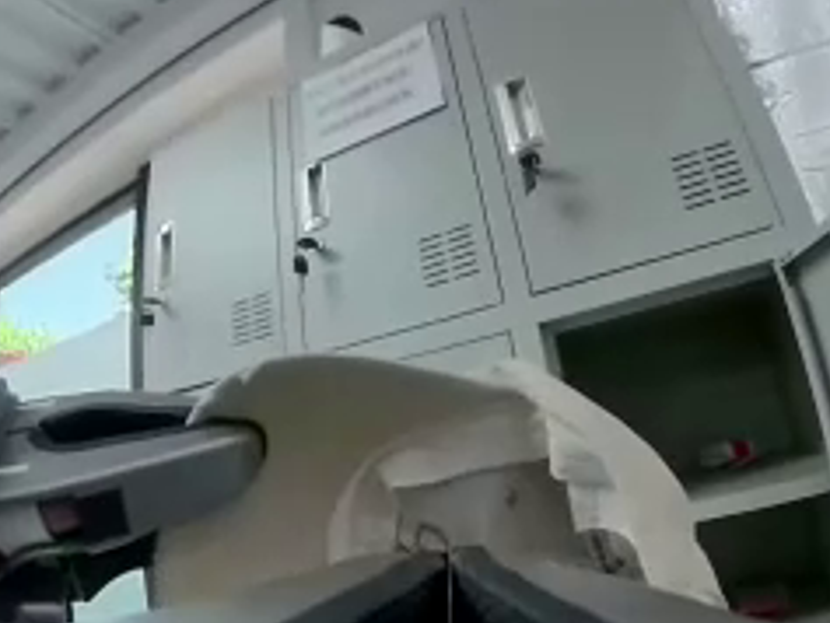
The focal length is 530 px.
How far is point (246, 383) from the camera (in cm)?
20.0
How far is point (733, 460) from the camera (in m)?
0.661
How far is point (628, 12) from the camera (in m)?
0.576
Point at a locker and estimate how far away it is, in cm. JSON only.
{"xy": [625, 152], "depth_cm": 54.1}
